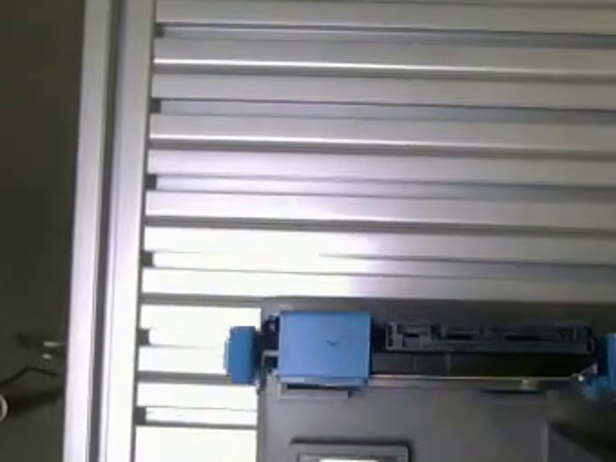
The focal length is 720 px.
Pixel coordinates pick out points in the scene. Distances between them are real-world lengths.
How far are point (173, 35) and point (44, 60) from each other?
1010mm

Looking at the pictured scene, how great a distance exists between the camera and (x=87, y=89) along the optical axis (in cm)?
38.9

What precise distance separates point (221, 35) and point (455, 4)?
12.2cm

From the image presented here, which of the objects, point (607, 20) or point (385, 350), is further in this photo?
point (607, 20)

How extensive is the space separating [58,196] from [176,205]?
3.151 feet

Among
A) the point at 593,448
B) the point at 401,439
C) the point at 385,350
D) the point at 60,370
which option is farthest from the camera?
the point at 60,370

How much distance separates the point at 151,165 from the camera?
38.1 cm

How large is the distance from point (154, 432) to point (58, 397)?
1.060 ft

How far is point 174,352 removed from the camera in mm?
366

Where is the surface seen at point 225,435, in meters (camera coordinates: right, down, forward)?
(-0.041, 0.103, 0.357)

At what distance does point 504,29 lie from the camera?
0.37m

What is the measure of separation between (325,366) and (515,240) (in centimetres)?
18.6

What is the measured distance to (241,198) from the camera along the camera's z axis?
37.2cm

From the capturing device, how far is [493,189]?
35.6 centimetres

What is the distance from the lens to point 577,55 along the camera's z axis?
14.16 inches

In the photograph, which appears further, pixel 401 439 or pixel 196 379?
pixel 196 379

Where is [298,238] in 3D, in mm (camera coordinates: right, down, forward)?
(-4, 4, 365)

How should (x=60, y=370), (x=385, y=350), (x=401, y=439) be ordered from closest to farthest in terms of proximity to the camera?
(x=385, y=350) < (x=401, y=439) < (x=60, y=370)

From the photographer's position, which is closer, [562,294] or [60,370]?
[562,294]

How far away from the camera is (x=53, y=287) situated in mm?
1246

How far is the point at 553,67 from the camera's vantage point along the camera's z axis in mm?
360

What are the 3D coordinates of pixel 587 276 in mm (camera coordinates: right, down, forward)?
(140, 22, 345)

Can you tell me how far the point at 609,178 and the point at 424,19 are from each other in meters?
0.12
